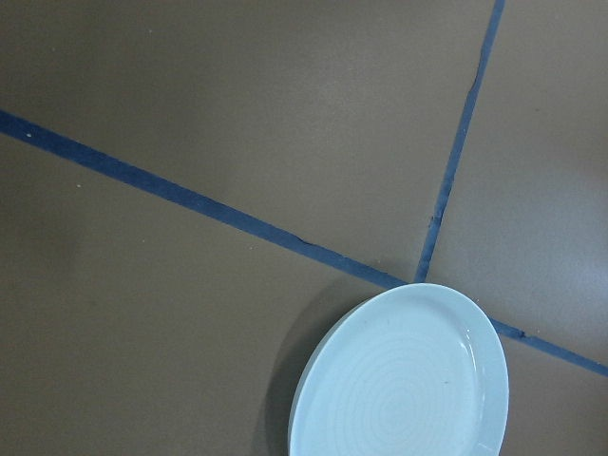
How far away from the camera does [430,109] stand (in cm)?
32.2

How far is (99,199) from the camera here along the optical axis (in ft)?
0.727

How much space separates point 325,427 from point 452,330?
11.9 cm

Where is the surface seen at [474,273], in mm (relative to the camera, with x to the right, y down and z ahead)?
(133, 33, 347)

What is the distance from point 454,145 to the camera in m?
0.334

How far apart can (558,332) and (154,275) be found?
357 millimetres

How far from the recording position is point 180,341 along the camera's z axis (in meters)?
0.242

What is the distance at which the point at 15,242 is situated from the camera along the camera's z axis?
20.6 centimetres

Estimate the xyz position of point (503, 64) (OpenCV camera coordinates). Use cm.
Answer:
(16.1, -13.5, 35.7)

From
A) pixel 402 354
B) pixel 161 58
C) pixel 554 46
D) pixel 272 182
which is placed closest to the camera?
pixel 161 58

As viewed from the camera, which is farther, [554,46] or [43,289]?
[554,46]

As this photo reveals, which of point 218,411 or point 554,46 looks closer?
point 218,411

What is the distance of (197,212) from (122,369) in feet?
0.296

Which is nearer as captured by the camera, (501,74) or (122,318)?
(122,318)

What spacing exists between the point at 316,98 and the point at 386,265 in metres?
0.121

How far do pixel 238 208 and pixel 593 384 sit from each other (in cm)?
39.7

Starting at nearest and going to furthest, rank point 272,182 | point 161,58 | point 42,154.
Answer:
point 42,154 < point 161,58 < point 272,182

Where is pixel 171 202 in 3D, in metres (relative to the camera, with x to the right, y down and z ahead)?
(-0.072, -0.015, 0.238)

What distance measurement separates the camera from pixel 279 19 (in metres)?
0.265

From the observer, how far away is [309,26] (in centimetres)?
27.4

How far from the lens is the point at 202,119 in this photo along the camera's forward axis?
0.245 metres

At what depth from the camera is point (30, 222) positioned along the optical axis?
0.208 m

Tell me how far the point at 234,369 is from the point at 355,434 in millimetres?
101
